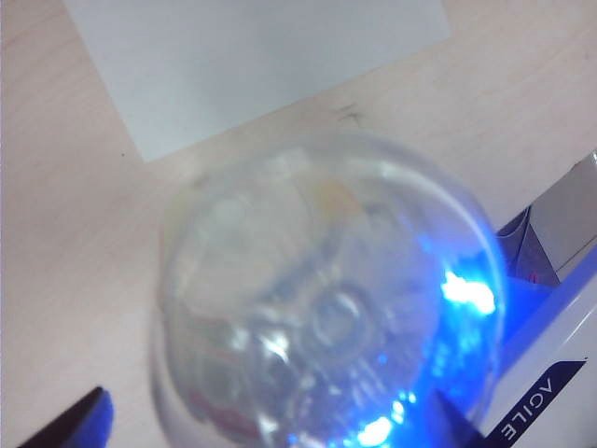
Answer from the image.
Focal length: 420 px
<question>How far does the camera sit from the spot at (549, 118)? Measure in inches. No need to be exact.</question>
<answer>It's about 12 in away.</answer>
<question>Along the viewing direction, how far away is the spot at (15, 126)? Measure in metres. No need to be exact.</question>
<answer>The spot at (15, 126) sits about 0.22 m away.</answer>
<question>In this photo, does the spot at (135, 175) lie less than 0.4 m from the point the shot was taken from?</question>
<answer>yes</answer>
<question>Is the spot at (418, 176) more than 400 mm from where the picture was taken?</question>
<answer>no</answer>
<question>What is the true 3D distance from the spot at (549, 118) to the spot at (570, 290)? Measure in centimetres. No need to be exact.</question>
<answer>Roughly 16 cm.</answer>
